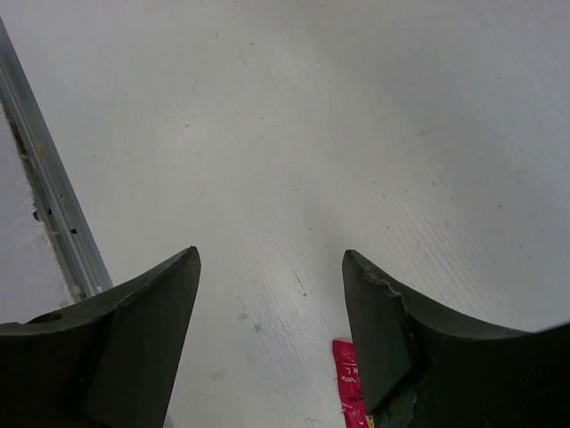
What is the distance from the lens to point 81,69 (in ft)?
1.173

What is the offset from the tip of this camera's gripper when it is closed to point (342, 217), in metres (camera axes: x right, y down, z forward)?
(0.052, -0.018, 0.127)

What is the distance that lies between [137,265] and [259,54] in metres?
0.219

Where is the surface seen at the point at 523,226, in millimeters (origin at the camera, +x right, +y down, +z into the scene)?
(169, 5, 246)

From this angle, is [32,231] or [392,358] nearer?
[392,358]

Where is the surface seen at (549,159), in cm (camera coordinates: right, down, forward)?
(18.9, -4.3, 24.6)

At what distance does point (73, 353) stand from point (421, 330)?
2.59 inches

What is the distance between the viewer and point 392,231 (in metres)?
0.267

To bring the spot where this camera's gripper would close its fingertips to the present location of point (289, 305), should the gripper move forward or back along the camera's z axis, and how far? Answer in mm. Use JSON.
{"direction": "forward", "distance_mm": 129}

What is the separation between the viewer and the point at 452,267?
25.4cm

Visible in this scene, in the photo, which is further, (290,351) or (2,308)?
(2,308)

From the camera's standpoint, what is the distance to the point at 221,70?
1.043ft

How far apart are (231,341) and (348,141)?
0.190 m

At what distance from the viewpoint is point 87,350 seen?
67 millimetres

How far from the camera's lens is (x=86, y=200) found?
13.31 inches

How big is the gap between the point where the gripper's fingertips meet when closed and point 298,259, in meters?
0.134

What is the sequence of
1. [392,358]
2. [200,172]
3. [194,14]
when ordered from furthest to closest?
1. [194,14]
2. [200,172]
3. [392,358]

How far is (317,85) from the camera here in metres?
0.294

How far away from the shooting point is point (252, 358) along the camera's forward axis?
0.281 metres

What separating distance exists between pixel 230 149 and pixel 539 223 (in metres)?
0.245

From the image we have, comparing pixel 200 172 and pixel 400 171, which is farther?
pixel 200 172

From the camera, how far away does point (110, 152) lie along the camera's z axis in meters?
0.337

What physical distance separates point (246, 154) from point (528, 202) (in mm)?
219

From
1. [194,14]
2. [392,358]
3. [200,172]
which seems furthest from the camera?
[194,14]

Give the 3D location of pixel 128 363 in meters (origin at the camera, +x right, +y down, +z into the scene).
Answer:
(-0.038, 0.035, 0.085)

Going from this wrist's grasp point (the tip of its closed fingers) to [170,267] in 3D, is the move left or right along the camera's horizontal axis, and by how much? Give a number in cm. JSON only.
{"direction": "left", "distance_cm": 3.2}

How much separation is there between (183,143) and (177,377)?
206 millimetres
